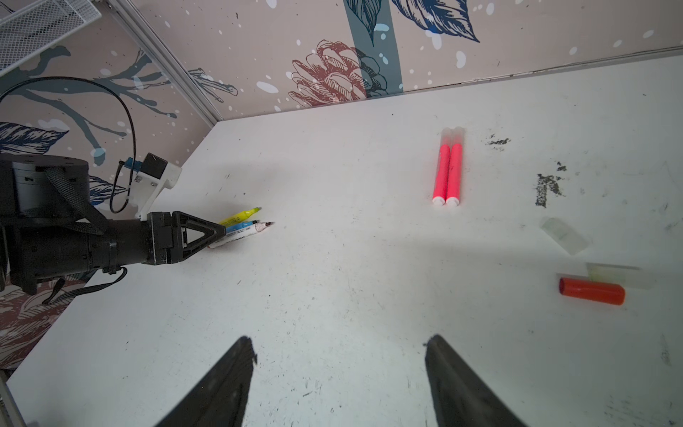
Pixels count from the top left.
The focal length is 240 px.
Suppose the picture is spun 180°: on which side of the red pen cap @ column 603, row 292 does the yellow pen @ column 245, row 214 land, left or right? right
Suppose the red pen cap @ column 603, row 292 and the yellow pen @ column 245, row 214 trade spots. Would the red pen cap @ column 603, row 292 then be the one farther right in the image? no
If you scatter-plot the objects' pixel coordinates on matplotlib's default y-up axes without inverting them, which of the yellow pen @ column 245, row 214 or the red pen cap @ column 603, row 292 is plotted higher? the red pen cap
